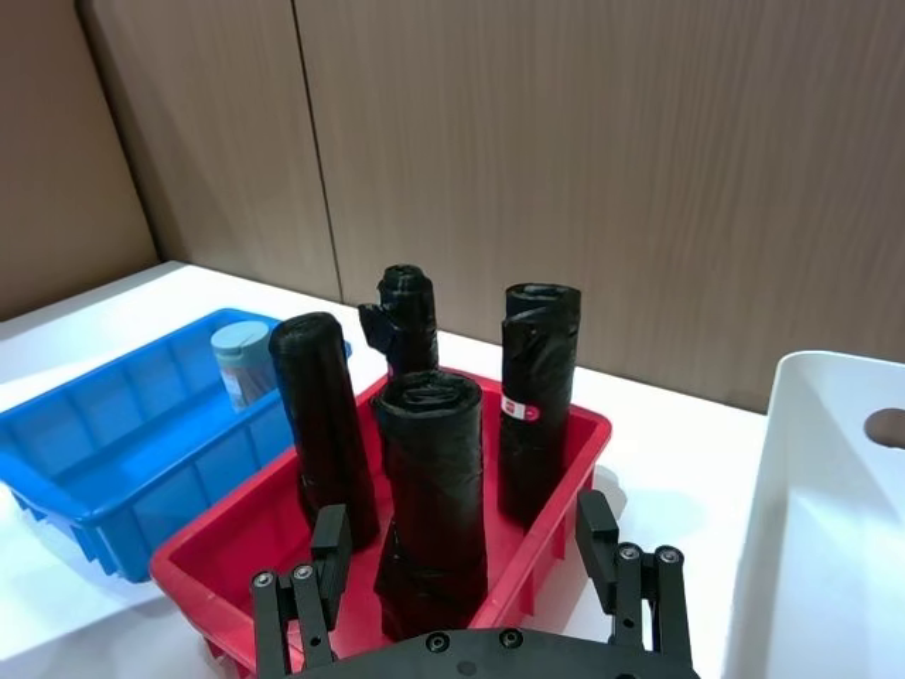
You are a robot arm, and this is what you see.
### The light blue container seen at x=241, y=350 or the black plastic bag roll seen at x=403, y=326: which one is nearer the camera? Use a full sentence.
Between the light blue container seen at x=241, y=350 and the black plastic bag roll seen at x=403, y=326, the one closer to the camera is the black plastic bag roll.

